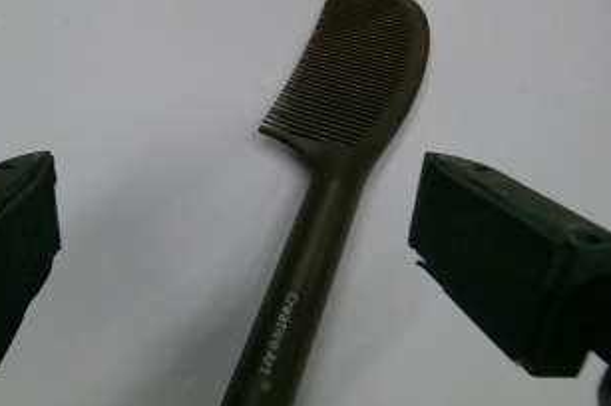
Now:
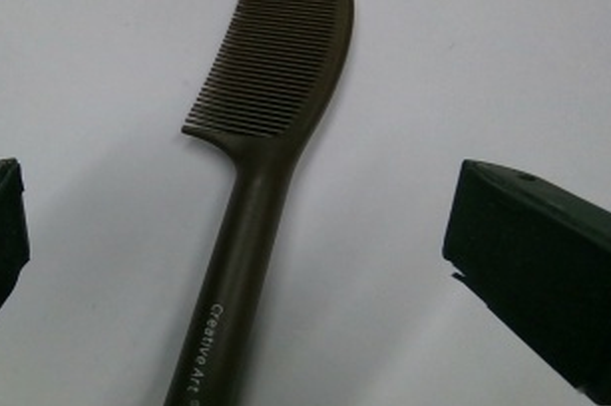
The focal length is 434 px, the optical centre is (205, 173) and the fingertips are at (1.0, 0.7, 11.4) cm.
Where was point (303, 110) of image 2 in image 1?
[378, 125]
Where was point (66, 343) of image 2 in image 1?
[126, 319]
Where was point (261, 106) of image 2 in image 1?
[337, 117]
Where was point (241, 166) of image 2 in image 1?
[316, 169]
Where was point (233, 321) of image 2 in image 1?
[304, 309]
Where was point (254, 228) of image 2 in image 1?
[329, 227]
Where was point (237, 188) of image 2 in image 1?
[312, 189]
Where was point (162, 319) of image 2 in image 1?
[227, 304]
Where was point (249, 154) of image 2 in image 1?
[325, 159]
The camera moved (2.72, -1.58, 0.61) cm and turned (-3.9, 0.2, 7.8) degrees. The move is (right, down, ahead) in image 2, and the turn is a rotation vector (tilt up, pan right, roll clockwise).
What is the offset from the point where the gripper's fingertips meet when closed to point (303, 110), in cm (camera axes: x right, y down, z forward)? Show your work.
In image 1: (378, 125)
Lens distortion: small
Corrected for the turn = (378, 125) rotated by (3.9, -0.2, -7.8) degrees = (368, 72)
Parallax in x = 368 − 303 = 65 px
Pixels from centre = 368 − 205 = 163 px
Depth = (focal length × move right − pixels from centre × move ahead) ÷ parallax = (434 × 2.72 − 163 × 0.61) ÷ 65 = (1180.48 − 99.43) ÷ 65 = 1081.05 ÷ 65 = 16.6 cm
Right of the camera = (x − centre x) × depth ÷ focal length = (303 − 205) × 16.6 ÷ 434 = 3.7 cm
Down from the camera = (y − centre y) × depth ÷ focal length = (110 − 173) × 16.6 ÷ 434 = -2.4 cm
From the fingertips = (right, down, depth) − fingertips = (3.7, -2.4, 16.6) − (1.0, 0.7, 11.4) = (2.7, -3.1, 5.2) cm
Would closing now pinch that exact spot? no
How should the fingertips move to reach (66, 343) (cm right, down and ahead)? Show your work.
In image 1: (126, 319)
Lens distortion: small
Corrected for the turn = (126, 319) rotated by (3.9, -0.2, -7.8) degrees = (144, 296)
Parallax in x = 144 − 66 = 78 px
Pixels from centre = 144 − 205 = -61 px
Depth = (focal length × move right − pixels from centre × move ahead) ÷ parallax = (434 × 2.72 − (-61) × 0.61) ÷ 78 = (1180.48 − (-37.21)) ÷ 78 = 1217.69 ÷ 78 = 15.6 cm
Right of the camera = (x − centre x) × depth ÷ focal length = (66 − 205) × 15.6 ÷ 434 = -5.0 cm
Down from the camera = (y − centre y) × depth ÷ focal length = (343 − 173) × 15.6 ÷ 434 = 6.1 cm
From the fingertips = (right, down, depth) − fingertips = (-5.0, 6.1, 15.6) − (1.0, 0.7, 11.4) = (-6.0, 5.4, 4.2) cm
Would closing now pinch that exact spot? no
